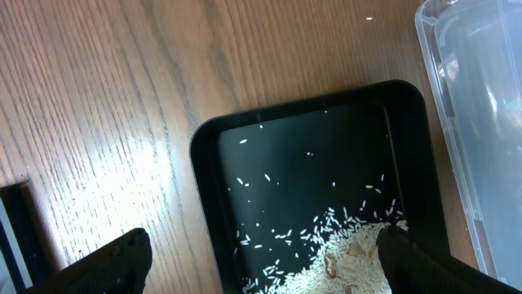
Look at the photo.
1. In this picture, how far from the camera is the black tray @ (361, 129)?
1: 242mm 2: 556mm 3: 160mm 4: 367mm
1
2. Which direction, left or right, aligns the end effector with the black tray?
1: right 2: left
1
